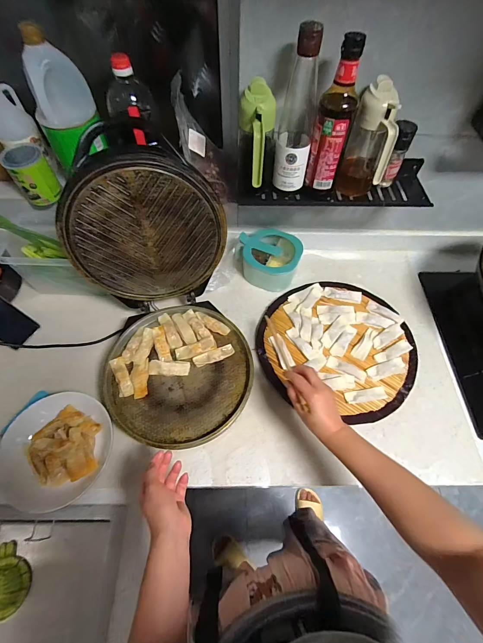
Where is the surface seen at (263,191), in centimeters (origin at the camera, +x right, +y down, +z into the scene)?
(4.5, -26.7, 62.7)

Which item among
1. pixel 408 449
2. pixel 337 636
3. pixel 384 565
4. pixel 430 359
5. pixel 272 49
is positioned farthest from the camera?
pixel 384 565

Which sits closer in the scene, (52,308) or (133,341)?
(133,341)

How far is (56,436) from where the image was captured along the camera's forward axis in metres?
0.571

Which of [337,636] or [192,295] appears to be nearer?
[337,636]

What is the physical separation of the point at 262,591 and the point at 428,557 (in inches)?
8.28

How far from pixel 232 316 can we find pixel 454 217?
62.2 cm

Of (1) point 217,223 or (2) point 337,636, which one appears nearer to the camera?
(2) point 337,636

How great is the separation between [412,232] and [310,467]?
63.7cm

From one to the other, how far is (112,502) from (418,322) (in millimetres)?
756

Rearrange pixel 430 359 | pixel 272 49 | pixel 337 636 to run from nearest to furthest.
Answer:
pixel 337 636 < pixel 272 49 < pixel 430 359

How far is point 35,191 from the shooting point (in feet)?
2.227

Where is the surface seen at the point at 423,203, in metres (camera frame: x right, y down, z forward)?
(0.379, -0.246, 0.636)

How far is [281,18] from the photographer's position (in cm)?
45.9

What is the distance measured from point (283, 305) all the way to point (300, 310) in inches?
1.73

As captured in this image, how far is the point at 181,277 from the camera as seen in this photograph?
0.646m

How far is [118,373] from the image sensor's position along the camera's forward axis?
0.615m

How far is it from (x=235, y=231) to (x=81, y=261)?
1.311 ft

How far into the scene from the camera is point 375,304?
2.429 feet

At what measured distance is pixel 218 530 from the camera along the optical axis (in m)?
1.171

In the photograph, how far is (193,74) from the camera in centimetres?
76.9

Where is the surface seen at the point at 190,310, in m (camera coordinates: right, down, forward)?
(-0.115, -0.024, 0.684)

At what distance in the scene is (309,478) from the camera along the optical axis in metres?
0.572
